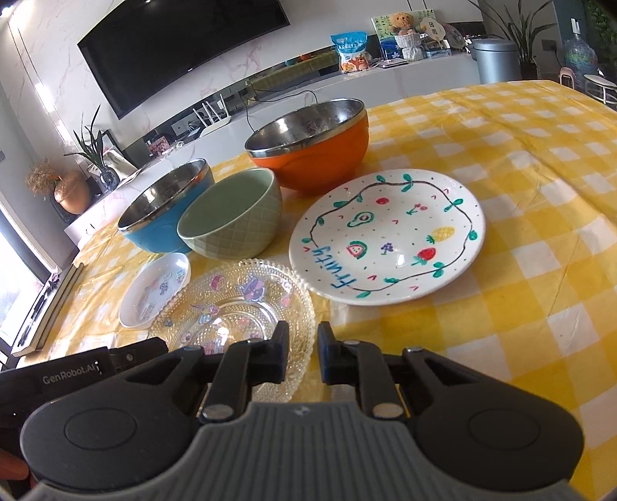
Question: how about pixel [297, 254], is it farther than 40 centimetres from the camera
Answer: No

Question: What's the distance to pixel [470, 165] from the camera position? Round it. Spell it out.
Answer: Twenty-three centimetres

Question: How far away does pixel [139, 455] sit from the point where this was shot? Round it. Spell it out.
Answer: Four centimetres

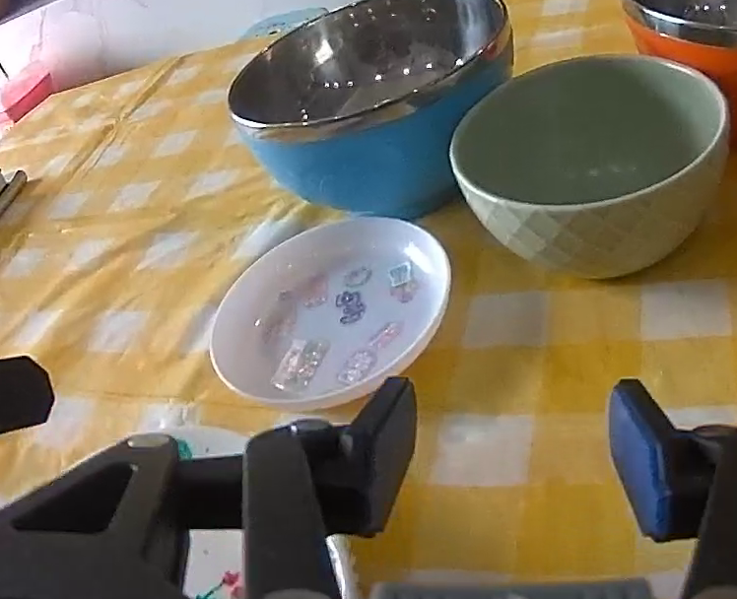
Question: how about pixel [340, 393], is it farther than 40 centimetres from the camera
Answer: No

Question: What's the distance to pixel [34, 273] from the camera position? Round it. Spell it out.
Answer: Forty-one centimetres

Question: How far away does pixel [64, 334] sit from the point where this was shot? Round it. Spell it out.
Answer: Thirty-five centimetres

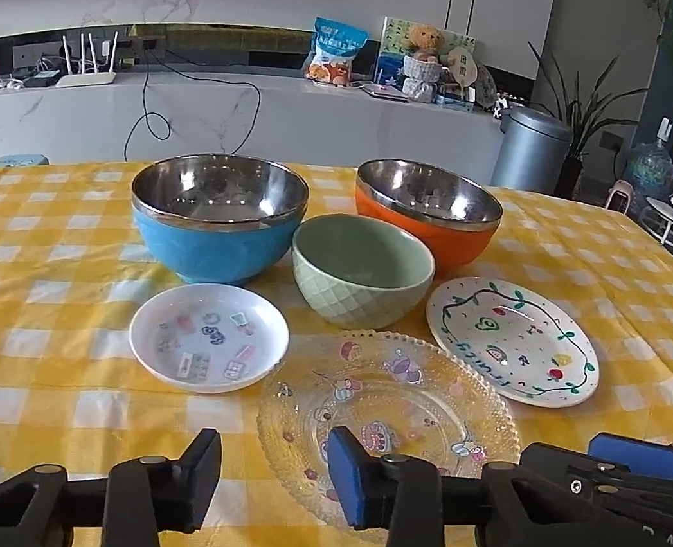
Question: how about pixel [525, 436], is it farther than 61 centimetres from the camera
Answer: No

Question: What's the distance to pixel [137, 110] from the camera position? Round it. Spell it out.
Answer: One hundred thirty-seven centimetres

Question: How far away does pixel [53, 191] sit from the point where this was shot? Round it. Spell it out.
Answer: Forty-four centimetres

